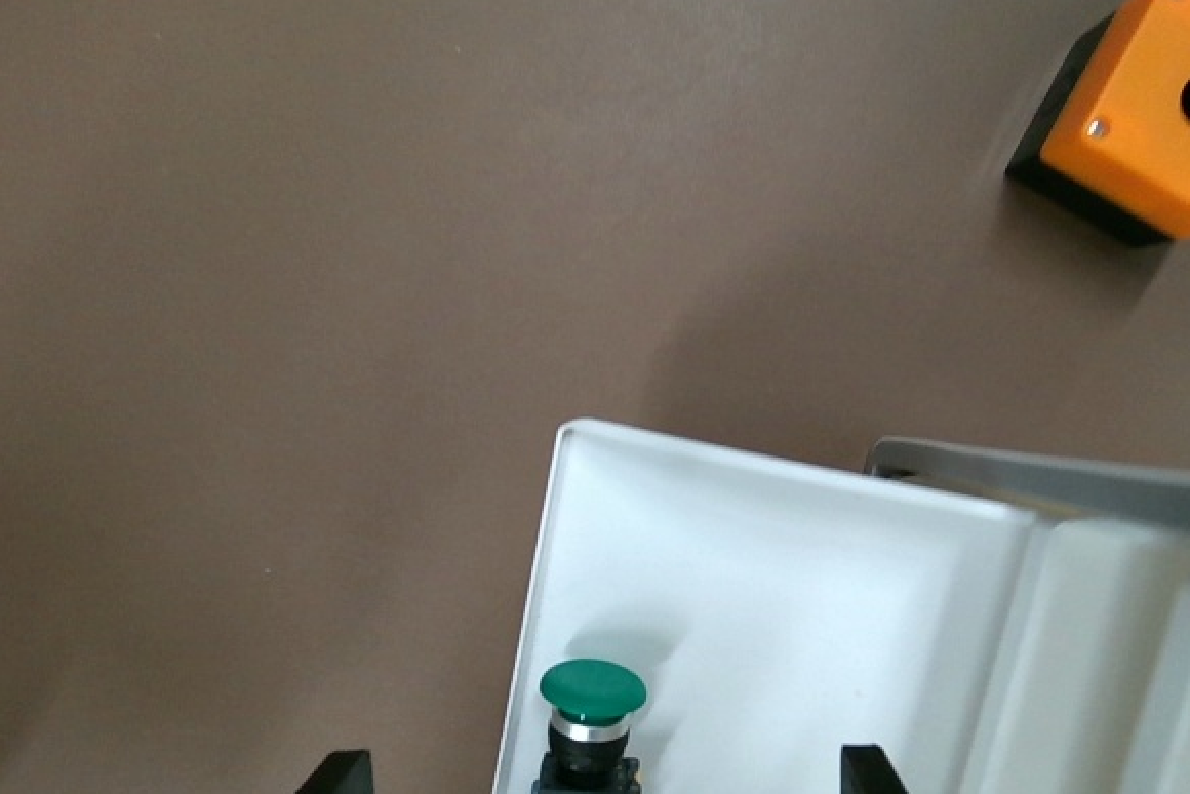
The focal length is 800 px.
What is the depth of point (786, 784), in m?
0.312
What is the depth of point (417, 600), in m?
0.384
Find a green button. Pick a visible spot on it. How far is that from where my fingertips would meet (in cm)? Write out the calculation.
Where the fingertips would meet: pixel (607, 762), depth: about 16.4 cm
Green button: pixel (593, 690), depth: about 27.8 cm
Forward = object depth - fingertip depth = 27.8 - 16.4 = 11.4 cm
Right of the fingertips: about -1.2 cm
Down from the fingertips: about 1.6 cm
Distance = sqrt(forward^2 + right^2 + down^2) = sqrt(11.4^2 + (-1.2)^2 + 1.6^2) = 11.6 cm
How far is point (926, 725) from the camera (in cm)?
31.1
